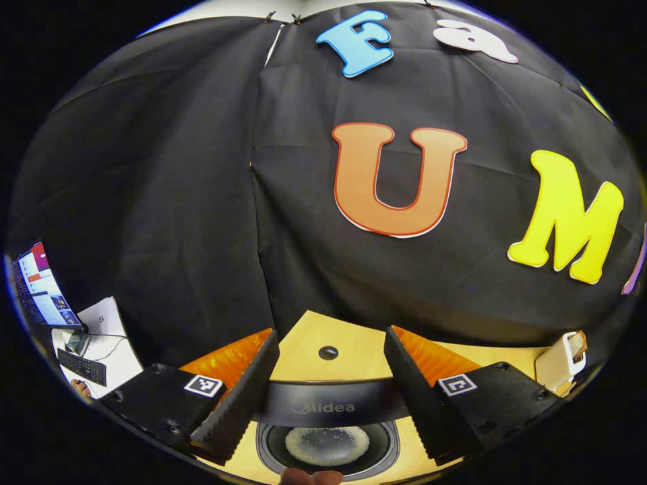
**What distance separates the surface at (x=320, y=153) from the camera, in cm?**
52.4 cm

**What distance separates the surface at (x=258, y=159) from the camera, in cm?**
59.8 cm

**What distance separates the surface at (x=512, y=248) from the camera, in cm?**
30.7 cm

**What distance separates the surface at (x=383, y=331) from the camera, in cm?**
59.1 cm

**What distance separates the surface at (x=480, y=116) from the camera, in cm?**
26.5 cm

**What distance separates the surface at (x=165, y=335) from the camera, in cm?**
62.7 cm

